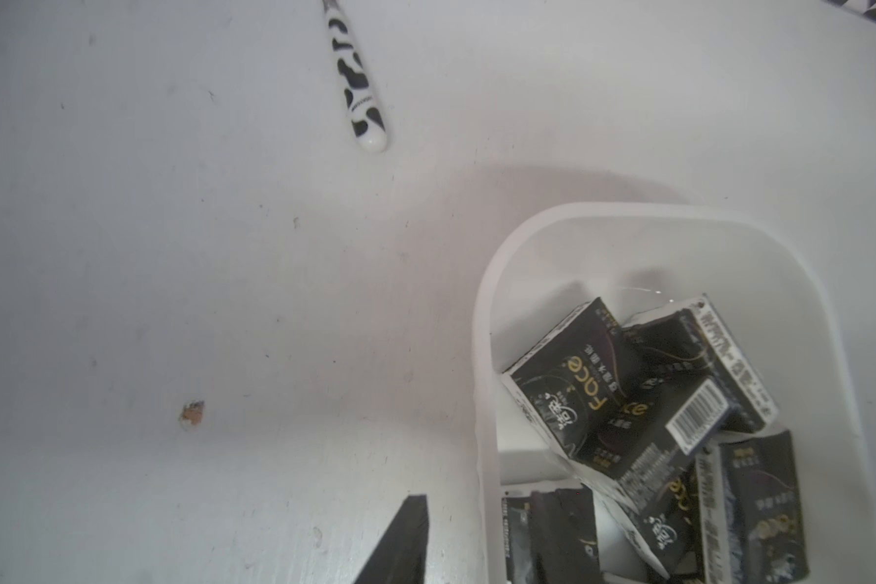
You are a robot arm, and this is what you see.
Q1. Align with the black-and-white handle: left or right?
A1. Going by the photo, left.

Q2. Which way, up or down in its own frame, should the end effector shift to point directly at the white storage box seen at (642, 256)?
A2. Move the gripper up.

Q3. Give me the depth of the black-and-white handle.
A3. About 0.180 m.

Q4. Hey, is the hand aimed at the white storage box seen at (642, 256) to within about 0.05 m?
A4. No.

